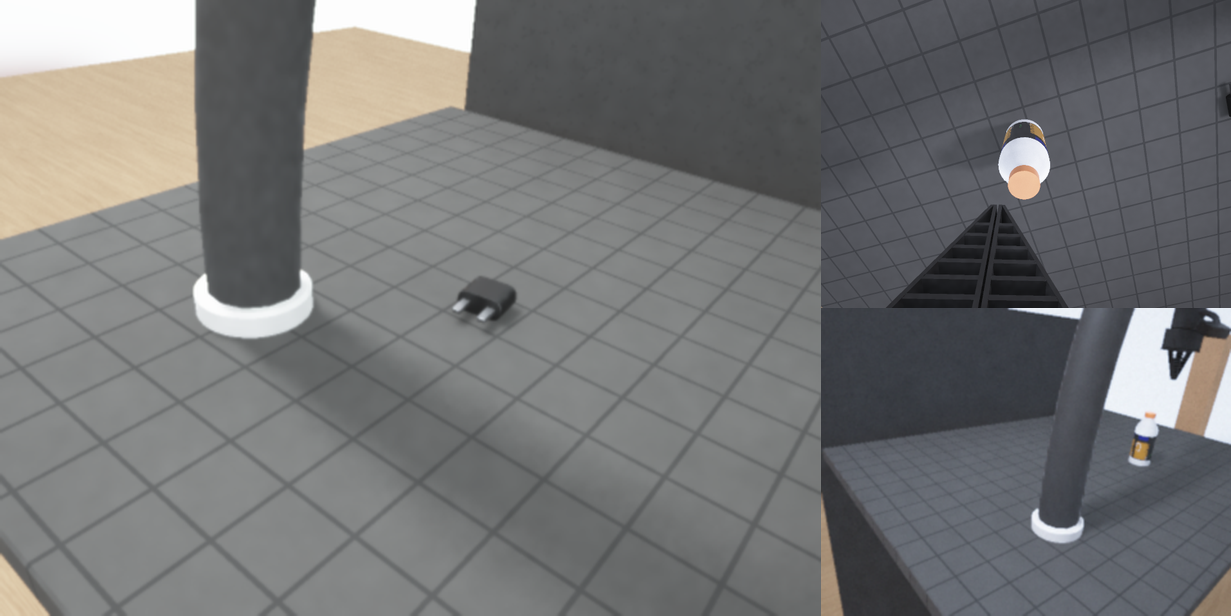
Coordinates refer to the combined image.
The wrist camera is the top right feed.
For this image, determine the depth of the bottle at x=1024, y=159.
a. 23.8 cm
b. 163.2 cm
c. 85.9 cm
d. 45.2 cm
a
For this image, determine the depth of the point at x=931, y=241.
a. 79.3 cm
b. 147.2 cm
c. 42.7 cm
c
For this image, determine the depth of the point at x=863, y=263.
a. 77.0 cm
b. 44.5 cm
b
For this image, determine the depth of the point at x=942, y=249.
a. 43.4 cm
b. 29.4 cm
a
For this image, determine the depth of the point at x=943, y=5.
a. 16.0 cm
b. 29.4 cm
b
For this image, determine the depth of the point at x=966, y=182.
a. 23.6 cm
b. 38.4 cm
b
